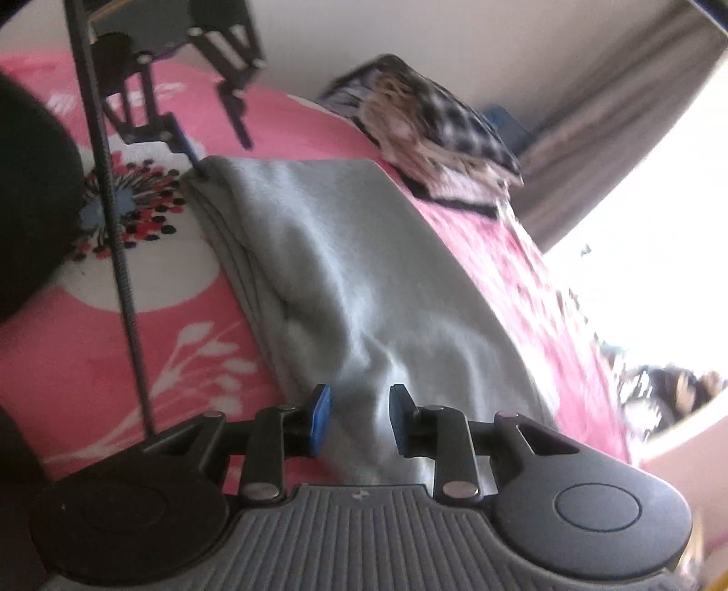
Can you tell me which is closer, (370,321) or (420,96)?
(370,321)

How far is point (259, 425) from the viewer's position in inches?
3.34

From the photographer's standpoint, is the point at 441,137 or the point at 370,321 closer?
the point at 370,321

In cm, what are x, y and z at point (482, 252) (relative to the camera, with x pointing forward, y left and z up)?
(53.2, -19.9, 9.9)

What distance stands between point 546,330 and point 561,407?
156 mm

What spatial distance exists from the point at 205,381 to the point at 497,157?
1.816 ft

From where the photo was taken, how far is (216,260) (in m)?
0.221

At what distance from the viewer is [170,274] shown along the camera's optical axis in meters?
0.195

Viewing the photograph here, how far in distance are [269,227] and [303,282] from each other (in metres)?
0.045

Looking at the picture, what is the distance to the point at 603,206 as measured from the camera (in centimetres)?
127.7

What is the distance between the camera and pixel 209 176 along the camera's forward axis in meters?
0.229

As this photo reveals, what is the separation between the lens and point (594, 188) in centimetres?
125.5

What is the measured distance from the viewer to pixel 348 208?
29.8 cm

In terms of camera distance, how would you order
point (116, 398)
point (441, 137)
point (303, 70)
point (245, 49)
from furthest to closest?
point (303, 70)
point (441, 137)
point (245, 49)
point (116, 398)

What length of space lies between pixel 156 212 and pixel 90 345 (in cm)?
12.0

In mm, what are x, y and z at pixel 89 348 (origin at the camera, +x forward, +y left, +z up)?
(141, 149, -20)

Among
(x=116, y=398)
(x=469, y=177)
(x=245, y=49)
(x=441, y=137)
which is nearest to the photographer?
(x=116, y=398)

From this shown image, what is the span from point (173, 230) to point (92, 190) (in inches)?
3.46

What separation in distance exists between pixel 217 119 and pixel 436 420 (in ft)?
1.259

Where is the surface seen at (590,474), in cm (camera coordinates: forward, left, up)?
(5.1, -4.6, -3.3)

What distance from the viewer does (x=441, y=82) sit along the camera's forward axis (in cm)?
119.6

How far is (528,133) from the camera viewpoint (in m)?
1.348

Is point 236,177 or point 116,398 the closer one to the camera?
point 116,398
